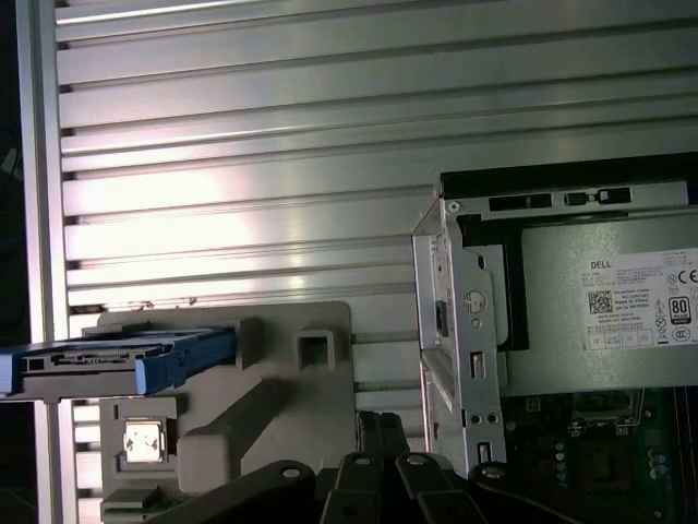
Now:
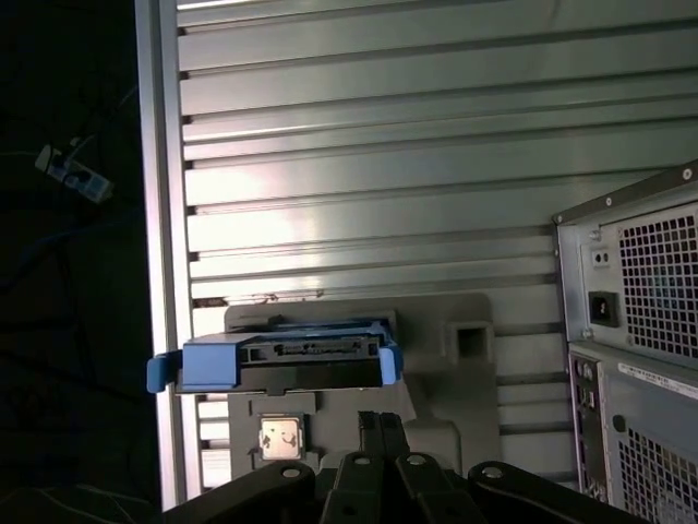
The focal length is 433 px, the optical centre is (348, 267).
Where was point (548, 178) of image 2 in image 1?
[408, 188]
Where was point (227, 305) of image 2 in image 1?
[104, 311]
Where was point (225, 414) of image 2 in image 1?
[96, 417]
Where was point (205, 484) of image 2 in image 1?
[79, 485]
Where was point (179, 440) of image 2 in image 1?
[55, 443]
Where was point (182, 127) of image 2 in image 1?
[61, 139]
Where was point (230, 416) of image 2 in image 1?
[101, 420]
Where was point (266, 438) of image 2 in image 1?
[129, 441]
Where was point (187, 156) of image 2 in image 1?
[65, 168]
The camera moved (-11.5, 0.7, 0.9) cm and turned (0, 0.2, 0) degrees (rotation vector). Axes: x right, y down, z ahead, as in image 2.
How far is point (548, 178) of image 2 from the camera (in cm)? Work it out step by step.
Match in image 1: (408, 188)
Lens distortion: small
Corrected for the turn = (408, 188) rotated by (0, -0.2, 0) degrees = (406, 188)
Parallax in x = 406 - 548 = -142 px
Pixels from centre = 406 - 348 = 58 px
Depth = (focal length · move right - pixels from centre · move ahead) / parallax = (433 · (-11.5) - 58 · 0.9) / (-142) = (-4979.5 - 52.2) / (-142) = -5031.7 / (-142) = 35.4 cm
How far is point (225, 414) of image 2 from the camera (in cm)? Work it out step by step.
Match in image 1: (96, 417)
Lens distortion: small
Corrected for the turn = (96, 417) rotated by (0, -0.2, 0) degrees = (94, 417)
Parallax in x = 94 - 225 = -131 px
Pixels from centre = 94 - 348 = -254 px
Depth = (focal length · move right - pixels from centre · move ahead) / parallax = (433 · (-11.5) - (-254) · 0.9) / (-131) = (-4979.5 - (-228.6)) / (-131) = -4750.9 / (-131) = 36.3 cm
